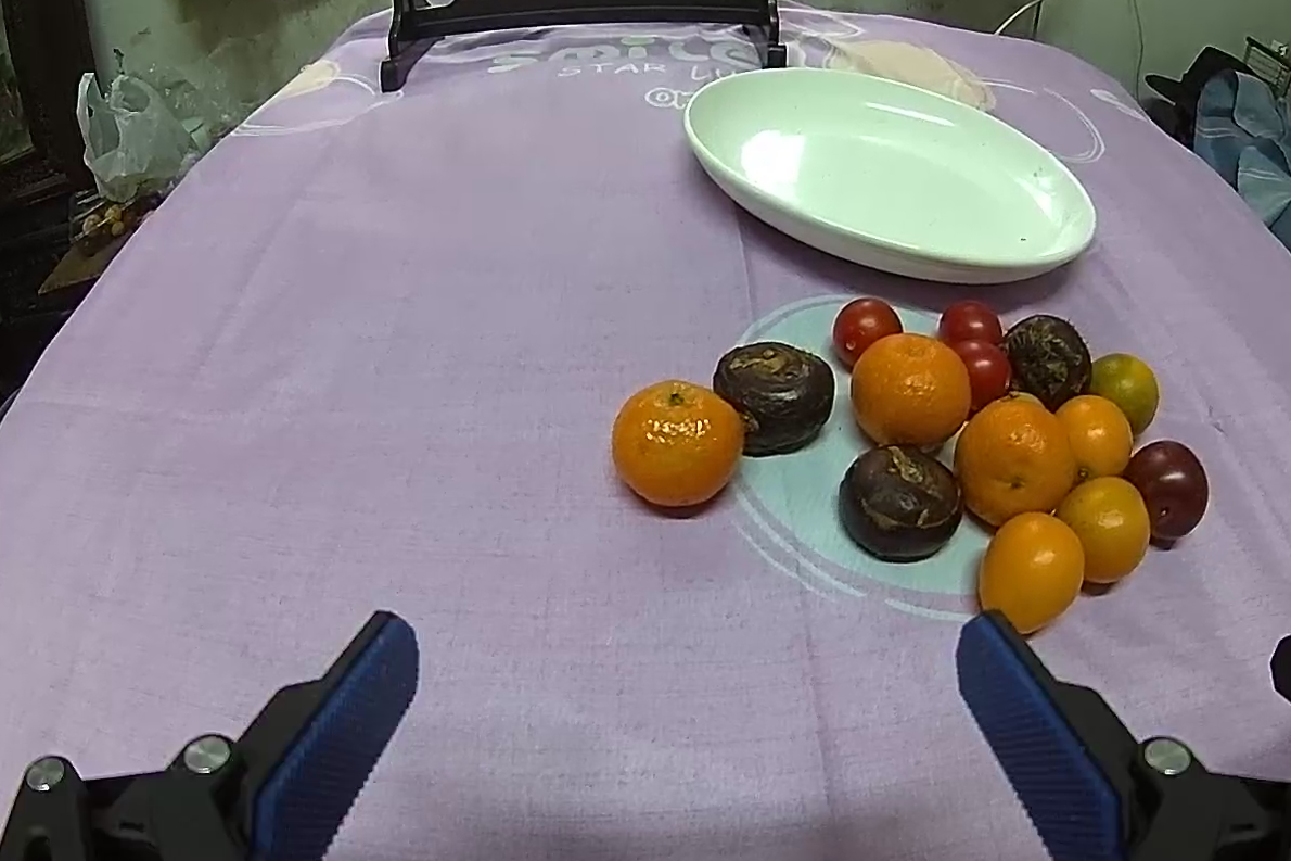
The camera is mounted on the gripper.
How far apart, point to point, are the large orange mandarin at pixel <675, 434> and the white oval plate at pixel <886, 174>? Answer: Approximately 27.1 centimeters.
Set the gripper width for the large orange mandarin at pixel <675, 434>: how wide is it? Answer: Approximately 4.2 centimeters.
